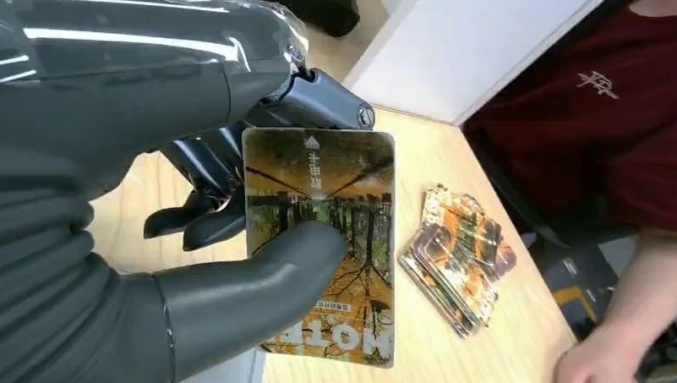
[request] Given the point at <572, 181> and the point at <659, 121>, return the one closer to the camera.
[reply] the point at <659, 121>
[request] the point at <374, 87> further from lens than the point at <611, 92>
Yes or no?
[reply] no
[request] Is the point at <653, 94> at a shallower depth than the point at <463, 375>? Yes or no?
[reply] no
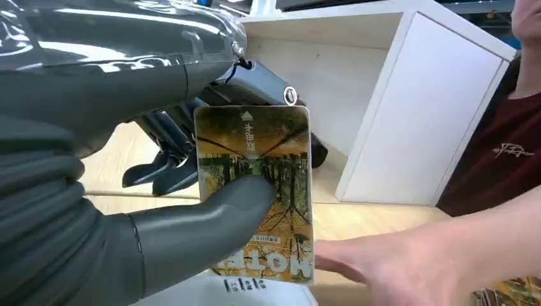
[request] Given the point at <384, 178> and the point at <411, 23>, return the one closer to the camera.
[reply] the point at <411, 23>
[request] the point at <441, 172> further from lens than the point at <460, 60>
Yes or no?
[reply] yes
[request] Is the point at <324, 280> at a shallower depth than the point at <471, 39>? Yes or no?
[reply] yes
